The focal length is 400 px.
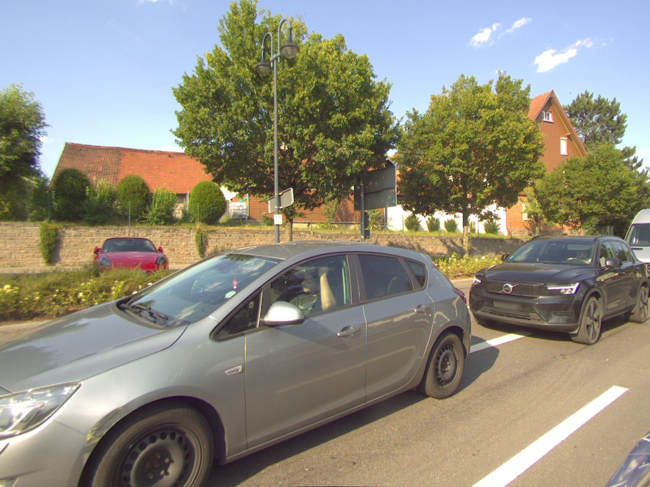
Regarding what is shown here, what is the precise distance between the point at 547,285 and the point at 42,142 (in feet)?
83.1

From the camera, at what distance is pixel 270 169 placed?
661 inches

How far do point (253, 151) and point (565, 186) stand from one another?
1923 cm

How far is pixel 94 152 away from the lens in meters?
39.7

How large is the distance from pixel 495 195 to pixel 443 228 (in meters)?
12.7

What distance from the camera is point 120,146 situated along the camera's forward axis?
41.6 meters

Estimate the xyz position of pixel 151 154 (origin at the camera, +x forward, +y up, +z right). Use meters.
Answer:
(42.22, 8.99, -18.08)

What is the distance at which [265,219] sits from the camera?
25999 millimetres

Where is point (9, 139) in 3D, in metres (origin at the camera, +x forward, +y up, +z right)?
(18.73, 4.62, -14.53)

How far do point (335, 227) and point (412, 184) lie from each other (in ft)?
33.5

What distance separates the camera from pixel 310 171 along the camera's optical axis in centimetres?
1431

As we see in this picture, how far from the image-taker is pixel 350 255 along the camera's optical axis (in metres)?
3.24

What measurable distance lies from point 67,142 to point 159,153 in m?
8.37

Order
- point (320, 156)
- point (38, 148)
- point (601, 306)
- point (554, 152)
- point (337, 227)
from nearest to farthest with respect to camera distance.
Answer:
point (601, 306) → point (320, 156) → point (38, 148) → point (337, 227) → point (554, 152)

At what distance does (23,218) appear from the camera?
2027 cm

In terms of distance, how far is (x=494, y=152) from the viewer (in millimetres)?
17441

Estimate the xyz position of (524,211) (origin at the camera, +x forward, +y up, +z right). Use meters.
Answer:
(33.12, 2.57, 16.52)

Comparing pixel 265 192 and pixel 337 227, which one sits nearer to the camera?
pixel 265 192

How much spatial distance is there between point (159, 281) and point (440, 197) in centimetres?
1596

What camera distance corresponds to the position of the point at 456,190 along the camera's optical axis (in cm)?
1776

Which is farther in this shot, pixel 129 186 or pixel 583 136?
pixel 583 136

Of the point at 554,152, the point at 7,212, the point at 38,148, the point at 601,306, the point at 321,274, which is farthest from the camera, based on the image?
the point at 554,152

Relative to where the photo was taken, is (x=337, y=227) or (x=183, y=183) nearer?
(x=337, y=227)
